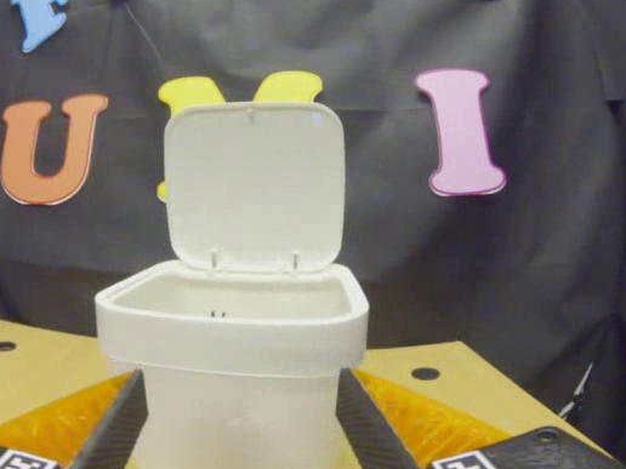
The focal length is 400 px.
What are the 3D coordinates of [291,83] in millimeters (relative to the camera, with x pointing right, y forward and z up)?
(-35, 750, 356)

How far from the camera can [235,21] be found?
74.4 centimetres

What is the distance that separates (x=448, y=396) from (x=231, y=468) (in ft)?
1.46

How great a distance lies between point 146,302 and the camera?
1.045 feet

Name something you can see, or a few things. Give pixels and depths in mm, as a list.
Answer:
- bin (233, 389): 245 mm

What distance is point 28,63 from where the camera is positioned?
2.366ft

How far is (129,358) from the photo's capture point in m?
0.24

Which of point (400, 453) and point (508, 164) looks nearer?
point (400, 453)

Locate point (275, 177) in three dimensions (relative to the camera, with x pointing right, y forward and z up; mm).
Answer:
(-39, 413, 69)

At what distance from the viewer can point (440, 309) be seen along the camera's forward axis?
790mm

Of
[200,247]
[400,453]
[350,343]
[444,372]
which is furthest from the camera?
[444,372]

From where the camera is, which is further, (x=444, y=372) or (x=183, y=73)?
(x=183, y=73)

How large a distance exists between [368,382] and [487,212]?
716 mm

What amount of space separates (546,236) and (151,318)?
2.704 feet

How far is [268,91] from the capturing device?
2.459ft

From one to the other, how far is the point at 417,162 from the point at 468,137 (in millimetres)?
130

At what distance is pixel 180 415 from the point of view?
25.1 centimetres

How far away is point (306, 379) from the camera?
0.24 metres
